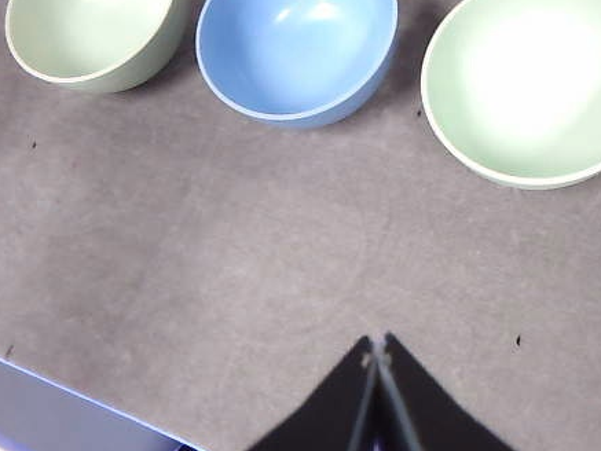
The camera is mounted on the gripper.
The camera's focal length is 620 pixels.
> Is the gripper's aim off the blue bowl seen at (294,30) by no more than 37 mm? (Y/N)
N
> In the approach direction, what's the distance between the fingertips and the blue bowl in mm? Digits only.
365
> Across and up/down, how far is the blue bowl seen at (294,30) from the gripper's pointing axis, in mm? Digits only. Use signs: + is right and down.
[-60, -45]
